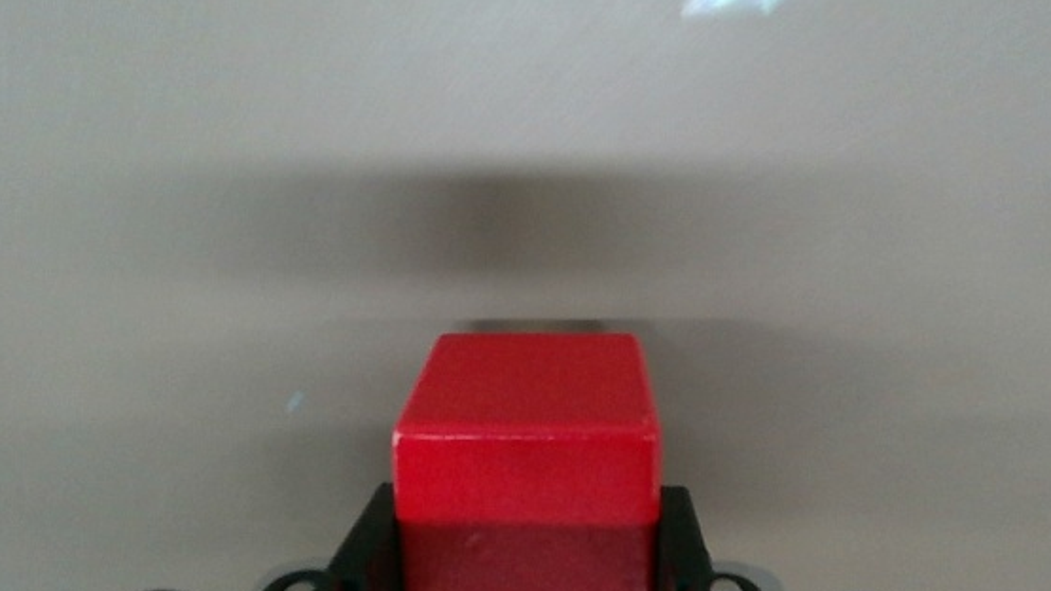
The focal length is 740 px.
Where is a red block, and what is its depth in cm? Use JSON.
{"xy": [525, 440], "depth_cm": 13.4}
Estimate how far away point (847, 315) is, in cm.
20.1
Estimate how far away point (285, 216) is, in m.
0.19
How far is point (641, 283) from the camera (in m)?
0.20
